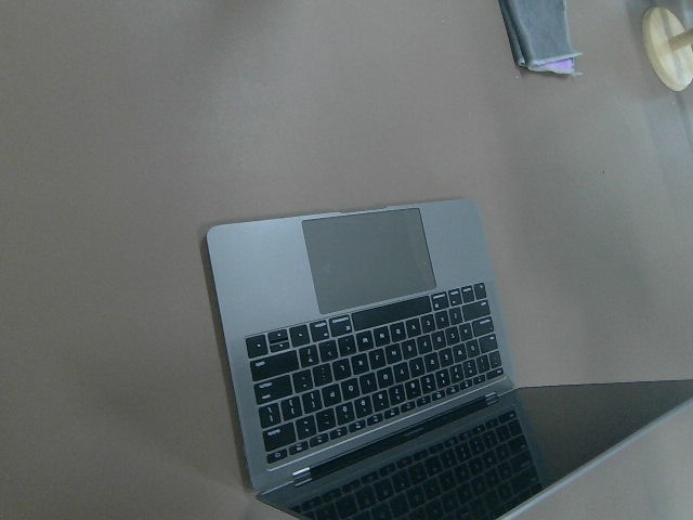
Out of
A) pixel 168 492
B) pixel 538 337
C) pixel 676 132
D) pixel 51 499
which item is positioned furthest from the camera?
pixel 676 132

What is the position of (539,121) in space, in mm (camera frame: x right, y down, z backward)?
(252, -185, -660)

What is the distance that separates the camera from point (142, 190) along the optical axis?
38.6 cm

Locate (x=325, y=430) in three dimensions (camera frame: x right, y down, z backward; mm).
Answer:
(-18, 140, -422)

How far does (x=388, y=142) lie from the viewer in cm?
52.0

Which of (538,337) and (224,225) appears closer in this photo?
(224,225)

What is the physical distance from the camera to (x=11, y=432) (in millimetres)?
319

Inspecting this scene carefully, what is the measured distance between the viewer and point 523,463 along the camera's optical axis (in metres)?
0.30

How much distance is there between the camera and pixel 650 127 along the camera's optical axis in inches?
31.81

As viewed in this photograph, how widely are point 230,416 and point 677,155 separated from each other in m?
0.84

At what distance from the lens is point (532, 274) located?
1.973 ft

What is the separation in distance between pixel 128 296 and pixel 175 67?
193 mm

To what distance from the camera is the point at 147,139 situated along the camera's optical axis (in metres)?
0.39

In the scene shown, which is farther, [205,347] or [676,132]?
[676,132]

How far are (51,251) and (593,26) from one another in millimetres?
805

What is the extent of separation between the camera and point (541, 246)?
2.032 feet

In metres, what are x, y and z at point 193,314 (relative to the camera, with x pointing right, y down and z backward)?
(-0.119, 0.040, -0.390)

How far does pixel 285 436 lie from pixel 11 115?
1.012 feet

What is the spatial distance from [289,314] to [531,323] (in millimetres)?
312

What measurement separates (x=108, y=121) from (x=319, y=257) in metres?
0.20

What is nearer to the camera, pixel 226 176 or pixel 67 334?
pixel 67 334

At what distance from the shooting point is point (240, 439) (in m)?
0.39

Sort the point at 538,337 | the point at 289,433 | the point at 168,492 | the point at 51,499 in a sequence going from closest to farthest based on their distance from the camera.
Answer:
the point at 51,499 < the point at 168,492 < the point at 289,433 < the point at 538,337
